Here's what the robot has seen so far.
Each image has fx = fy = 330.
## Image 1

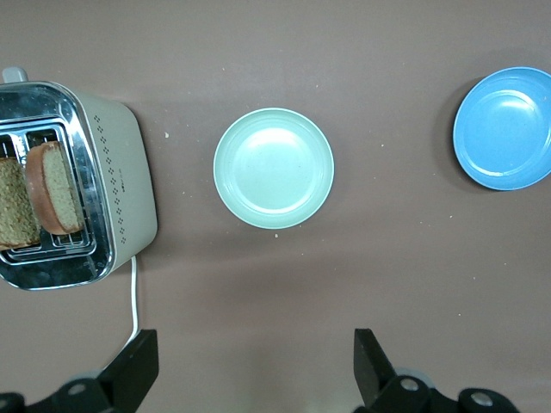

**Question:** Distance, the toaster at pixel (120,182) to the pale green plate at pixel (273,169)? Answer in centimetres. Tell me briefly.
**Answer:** ~23.8 centimeters

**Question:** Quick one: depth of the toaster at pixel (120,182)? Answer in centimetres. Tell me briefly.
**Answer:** Estimated at 45.0 centimeters.

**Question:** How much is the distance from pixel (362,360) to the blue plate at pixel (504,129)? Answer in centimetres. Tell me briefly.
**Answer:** Somewhere around 58.1 centimeters.

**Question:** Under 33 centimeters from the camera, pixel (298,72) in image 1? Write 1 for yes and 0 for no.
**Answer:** 0

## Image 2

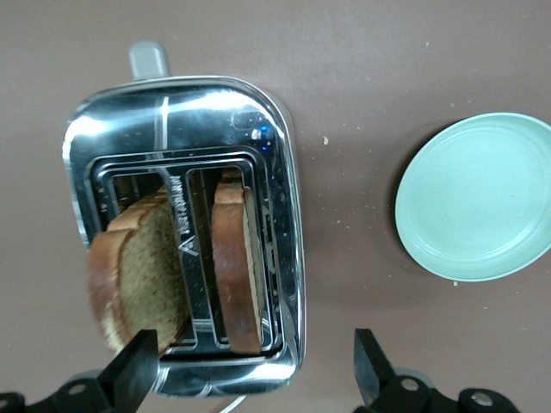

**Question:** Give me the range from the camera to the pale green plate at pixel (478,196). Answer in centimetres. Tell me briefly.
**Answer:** Roughly 38.9 centimeters from the viewpoint.

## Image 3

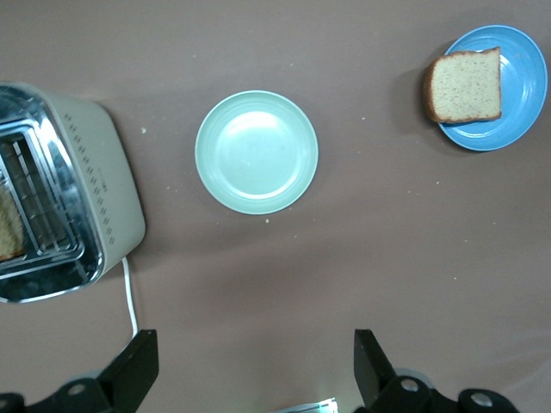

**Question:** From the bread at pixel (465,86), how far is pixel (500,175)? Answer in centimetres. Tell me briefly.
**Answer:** ~18.7 centimeters

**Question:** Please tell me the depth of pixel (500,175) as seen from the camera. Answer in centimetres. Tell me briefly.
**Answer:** Somewhere near 60.3 centimeters.

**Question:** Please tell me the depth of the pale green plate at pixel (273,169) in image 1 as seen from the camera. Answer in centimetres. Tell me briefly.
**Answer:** 56.7 centimeters, roughly.

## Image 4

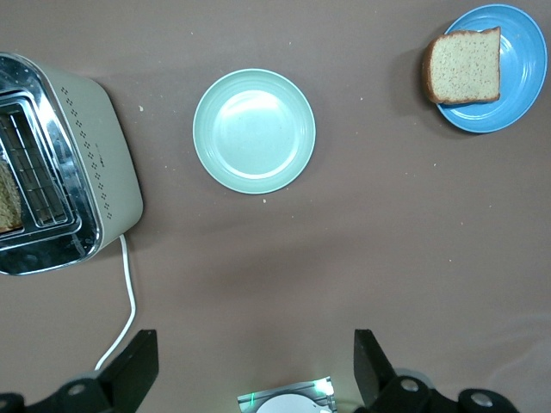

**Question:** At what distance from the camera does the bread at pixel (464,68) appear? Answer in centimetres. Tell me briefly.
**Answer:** It's 52.6 centimeters away.

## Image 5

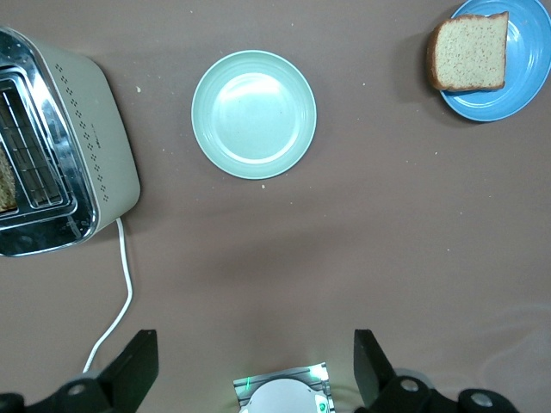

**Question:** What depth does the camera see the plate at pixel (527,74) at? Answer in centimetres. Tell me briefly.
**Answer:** 55.4 centimeters from the camera.

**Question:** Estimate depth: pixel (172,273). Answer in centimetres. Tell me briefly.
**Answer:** Looks like 61.6 centimeters.

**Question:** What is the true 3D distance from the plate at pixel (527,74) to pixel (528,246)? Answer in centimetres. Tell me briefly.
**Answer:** About 32.6 centimeters, straight-line.

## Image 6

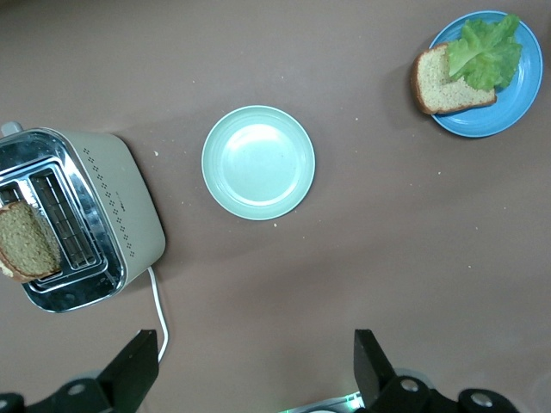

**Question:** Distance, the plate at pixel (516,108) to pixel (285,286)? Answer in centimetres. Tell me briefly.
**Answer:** That's roughly 51.6 centimeters.

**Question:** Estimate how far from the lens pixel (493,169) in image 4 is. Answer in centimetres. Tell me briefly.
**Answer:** 60.9 centimeters from the camera.

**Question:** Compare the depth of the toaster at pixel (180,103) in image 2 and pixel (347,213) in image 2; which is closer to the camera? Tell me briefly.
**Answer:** The toaster at pixel (180,103) in image 2.

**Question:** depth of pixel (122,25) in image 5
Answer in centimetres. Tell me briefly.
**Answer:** Close to 50.3 centimeters.

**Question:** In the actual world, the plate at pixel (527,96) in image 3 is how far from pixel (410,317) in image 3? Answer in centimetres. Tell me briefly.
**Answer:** approx 44.7 centimeters

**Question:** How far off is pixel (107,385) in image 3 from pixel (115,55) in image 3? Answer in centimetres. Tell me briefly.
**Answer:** Best guess: 54.4 centimeters.

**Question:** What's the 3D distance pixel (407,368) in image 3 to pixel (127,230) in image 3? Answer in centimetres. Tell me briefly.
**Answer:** About 59.1 centimeters, straight-line.

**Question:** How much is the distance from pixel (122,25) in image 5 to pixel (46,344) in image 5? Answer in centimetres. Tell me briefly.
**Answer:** Roughly 59.3 centimeters.

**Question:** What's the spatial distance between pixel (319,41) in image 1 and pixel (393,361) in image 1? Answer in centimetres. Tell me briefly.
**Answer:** Straight line: 59.7 centimeters.

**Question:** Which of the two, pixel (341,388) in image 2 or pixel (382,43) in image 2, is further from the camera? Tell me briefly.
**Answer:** Pixel (341,388) in image 2 is farther.

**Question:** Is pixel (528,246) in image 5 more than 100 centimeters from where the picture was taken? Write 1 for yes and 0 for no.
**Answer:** 0

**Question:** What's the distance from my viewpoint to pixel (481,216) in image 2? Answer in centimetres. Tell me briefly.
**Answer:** The depth is 39.7 centimeters.

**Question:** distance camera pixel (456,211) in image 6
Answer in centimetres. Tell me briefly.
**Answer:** It's about 61.6 centimeters away.

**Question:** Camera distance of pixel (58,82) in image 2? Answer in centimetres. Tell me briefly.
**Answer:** 37.3 centimeters, roughly.

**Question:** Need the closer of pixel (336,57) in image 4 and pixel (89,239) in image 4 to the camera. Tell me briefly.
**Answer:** Going with pixel (89,239) in image 4.

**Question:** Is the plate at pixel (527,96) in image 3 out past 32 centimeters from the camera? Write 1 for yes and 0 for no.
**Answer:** 1

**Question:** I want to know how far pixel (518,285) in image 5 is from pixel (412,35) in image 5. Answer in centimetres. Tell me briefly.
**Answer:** It's about 53.7 centimeters.

